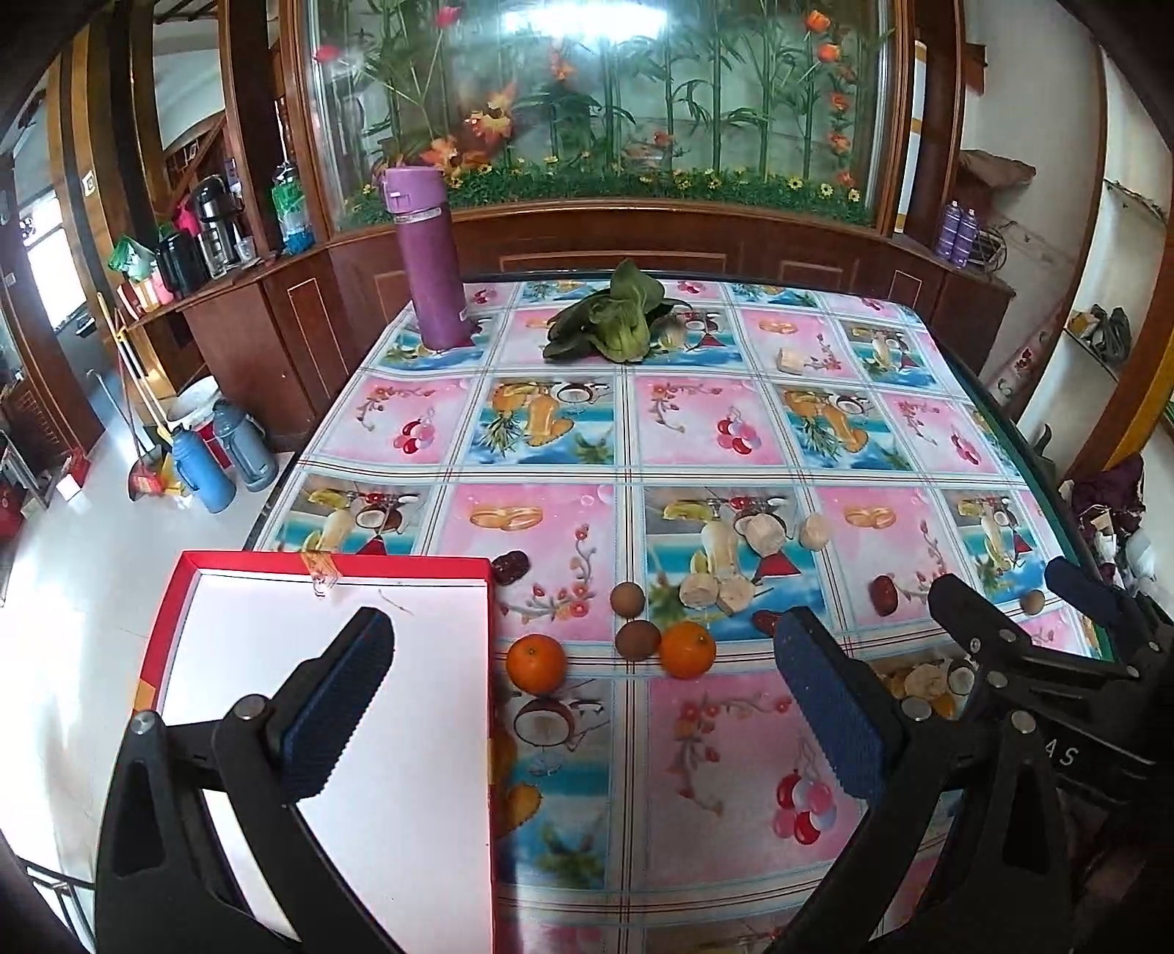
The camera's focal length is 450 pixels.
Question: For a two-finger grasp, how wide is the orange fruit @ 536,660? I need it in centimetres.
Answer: 3.3 cm

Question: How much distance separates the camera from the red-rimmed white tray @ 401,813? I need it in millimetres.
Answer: 180 mm

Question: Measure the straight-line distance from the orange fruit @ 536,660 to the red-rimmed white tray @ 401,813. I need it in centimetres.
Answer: 12.0 cm

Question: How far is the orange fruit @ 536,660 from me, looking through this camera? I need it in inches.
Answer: 8.9 in

